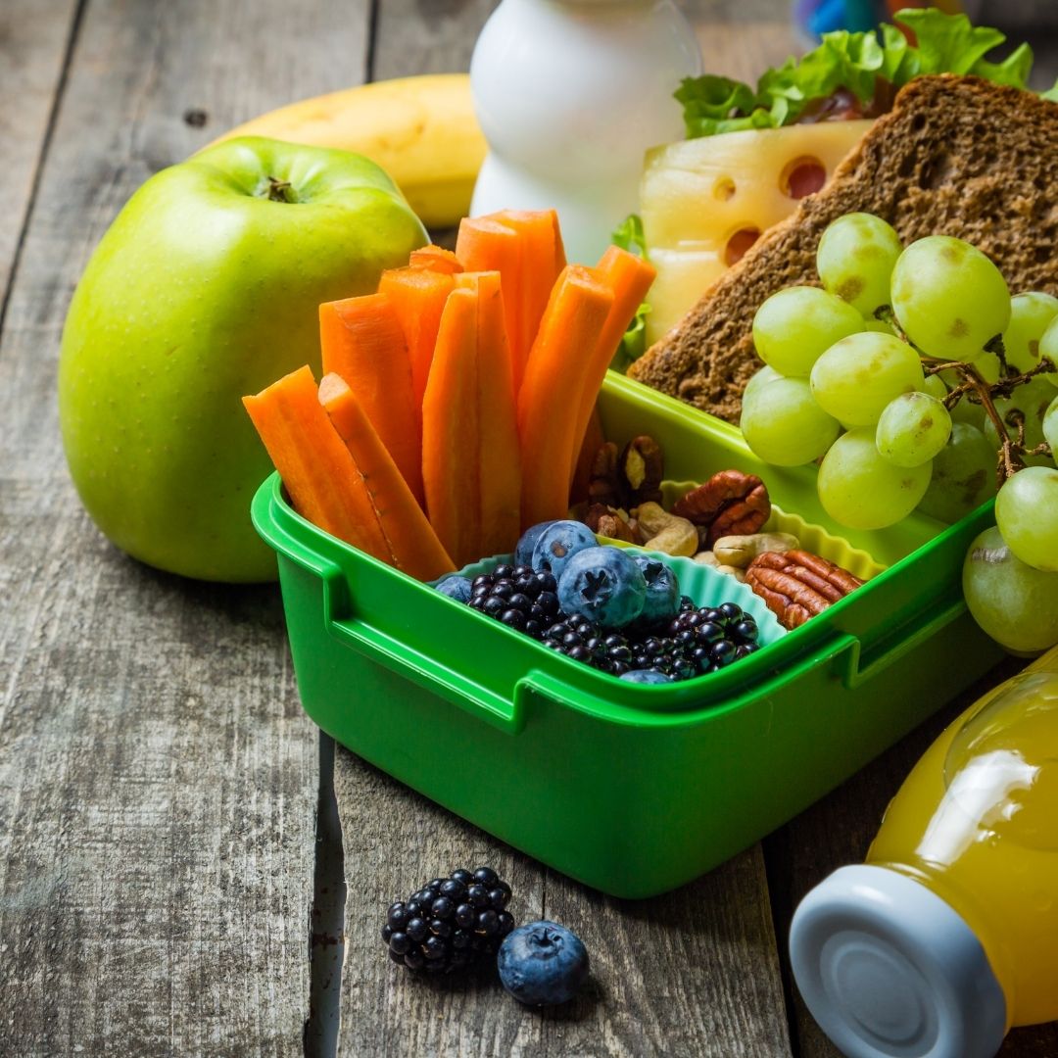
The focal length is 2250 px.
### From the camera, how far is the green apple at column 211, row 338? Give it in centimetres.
50.3 cm.

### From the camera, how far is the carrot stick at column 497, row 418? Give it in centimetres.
47.8 cm.

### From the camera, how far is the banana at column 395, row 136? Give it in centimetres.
67.9 cm.

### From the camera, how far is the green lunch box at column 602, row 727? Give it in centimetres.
41.7 cm.

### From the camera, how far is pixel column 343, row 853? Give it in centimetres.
46.3 cm.

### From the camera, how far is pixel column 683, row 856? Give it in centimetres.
43.8 cm.

